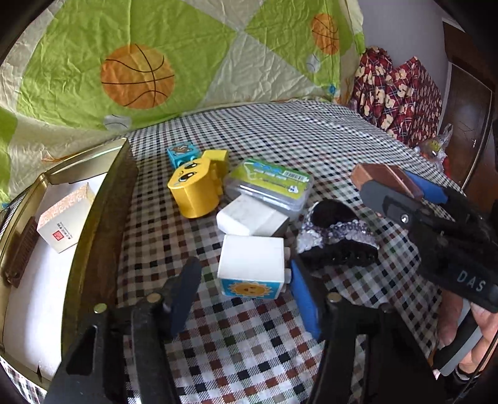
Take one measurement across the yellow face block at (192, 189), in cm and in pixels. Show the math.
Physical size ≈ 4.2 cm
Edges: (174, 199), (218, 177)
Size in the image = √((218 - 174)² + (199 - 177)²) = 49 px
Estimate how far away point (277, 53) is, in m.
0.364
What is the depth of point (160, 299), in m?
0.070
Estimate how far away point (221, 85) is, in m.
0.375
